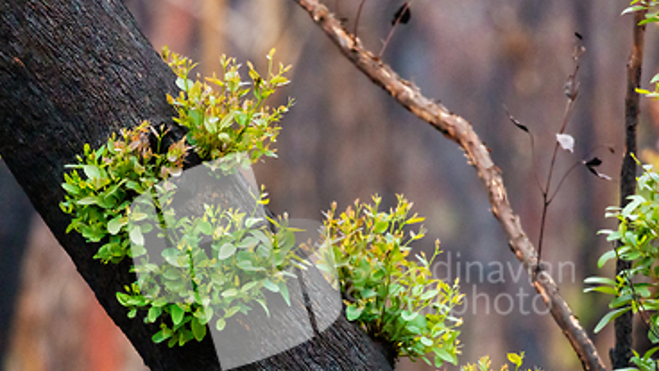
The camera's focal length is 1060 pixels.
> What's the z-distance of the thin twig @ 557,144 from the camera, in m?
~1.463 metres
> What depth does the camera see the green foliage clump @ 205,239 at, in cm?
~108.9 centimetres
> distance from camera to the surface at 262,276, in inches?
~43.6 inches
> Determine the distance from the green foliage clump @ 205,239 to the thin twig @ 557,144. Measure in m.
~0.592 metres
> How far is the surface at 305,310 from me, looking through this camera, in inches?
~45.5 inches
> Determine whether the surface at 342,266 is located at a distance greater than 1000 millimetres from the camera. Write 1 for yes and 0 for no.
1
